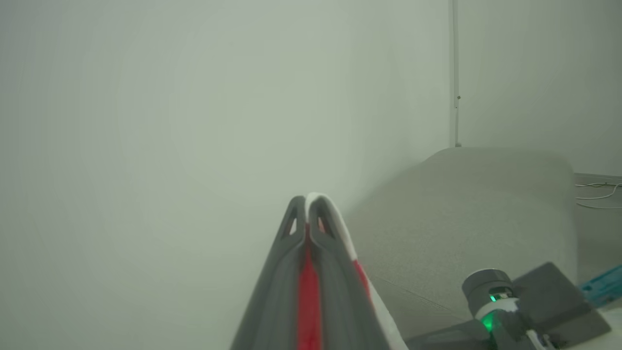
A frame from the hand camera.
How far is point <61, 262> from where the picture was taken?
approx. 15.4 in
